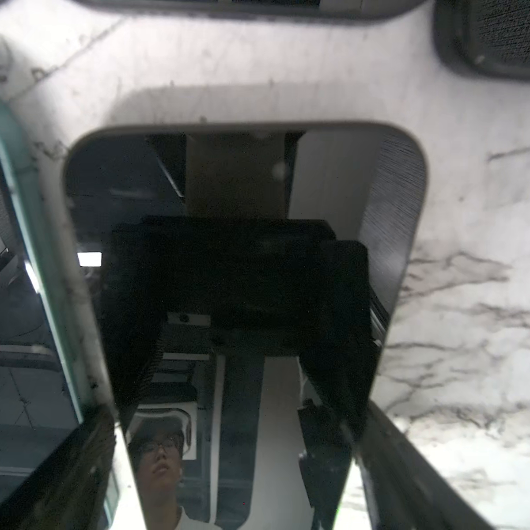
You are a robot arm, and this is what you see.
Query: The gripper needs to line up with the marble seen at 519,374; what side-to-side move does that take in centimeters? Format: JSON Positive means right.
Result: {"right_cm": 8.9}
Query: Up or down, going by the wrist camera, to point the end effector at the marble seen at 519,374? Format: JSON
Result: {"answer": "up"}
